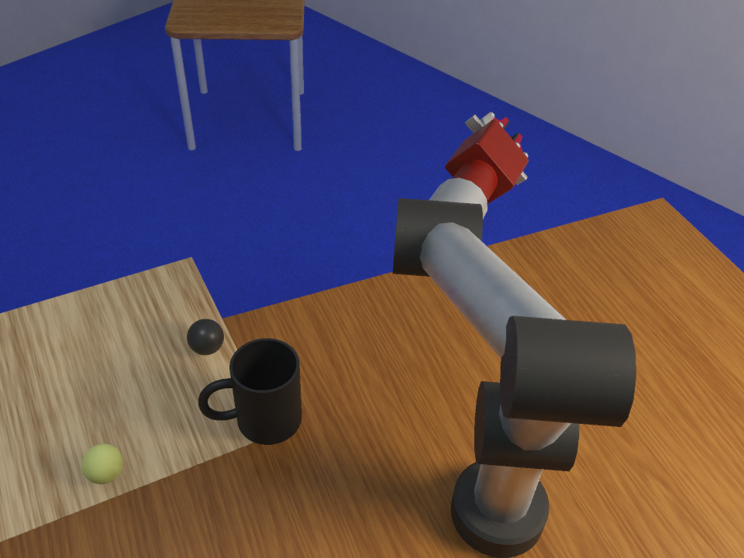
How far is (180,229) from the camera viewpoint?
8.025 ft

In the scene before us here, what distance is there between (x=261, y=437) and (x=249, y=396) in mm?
70

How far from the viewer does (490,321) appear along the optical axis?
22.61 inches

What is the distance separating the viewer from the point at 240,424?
81.8 centimetres

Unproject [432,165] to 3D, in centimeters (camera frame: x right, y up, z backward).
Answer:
(21.5, 40.6, -273.9)

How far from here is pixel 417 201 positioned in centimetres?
70.8

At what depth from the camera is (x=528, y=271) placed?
3.378 ft

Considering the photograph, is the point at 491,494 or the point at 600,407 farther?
the point at 491,494

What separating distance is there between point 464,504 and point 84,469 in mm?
376

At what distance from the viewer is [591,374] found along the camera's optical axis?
0.498m

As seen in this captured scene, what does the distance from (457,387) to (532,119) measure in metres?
2.277

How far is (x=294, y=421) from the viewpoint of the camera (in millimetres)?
817

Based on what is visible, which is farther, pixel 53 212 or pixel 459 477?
pixel 53 212

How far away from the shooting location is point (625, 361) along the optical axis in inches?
19.68

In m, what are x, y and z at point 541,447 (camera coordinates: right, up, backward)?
(0.138, -0.137, -0.623)

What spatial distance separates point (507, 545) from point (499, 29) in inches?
98.90

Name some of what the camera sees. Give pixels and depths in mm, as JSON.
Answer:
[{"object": "ball", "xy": [102, 463], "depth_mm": 757}]

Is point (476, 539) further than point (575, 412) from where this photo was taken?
Yes
